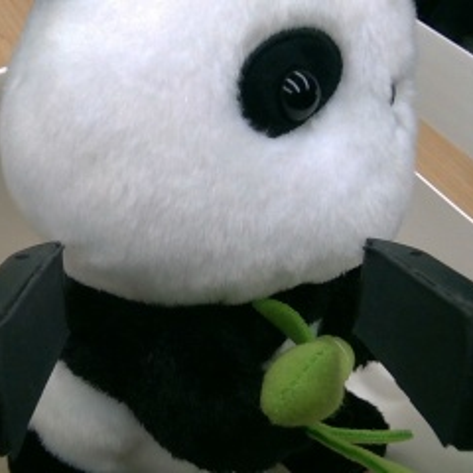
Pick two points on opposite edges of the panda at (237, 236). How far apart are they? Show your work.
True size ≈ 7.3 cm
Edges: (40, 236), (393, 236)
Apparent size = 393 - 40 = 353 px
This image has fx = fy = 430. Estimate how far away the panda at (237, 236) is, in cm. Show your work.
Depth = focal length · true size / apparent size = 430 · 7.3 / 353 = 8.9 cm
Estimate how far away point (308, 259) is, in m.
0.10
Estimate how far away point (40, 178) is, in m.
0.09
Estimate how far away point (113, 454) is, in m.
0.12
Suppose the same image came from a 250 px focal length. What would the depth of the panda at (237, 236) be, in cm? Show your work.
Depth = focal length · true size / apparent size = 250 · 7.3 / 353 = 5.2 cm
